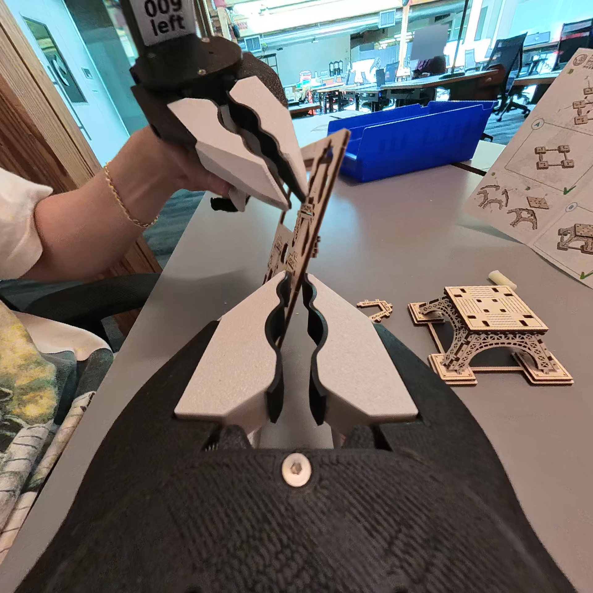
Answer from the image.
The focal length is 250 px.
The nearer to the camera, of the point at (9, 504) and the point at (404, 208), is the point at (9, 504).
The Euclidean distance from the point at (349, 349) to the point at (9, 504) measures 27 cm.
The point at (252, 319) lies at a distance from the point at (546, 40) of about 624 cm.
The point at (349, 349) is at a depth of 8 cm.
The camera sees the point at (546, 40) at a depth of 358 cm.
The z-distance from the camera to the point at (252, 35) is 486 cm.
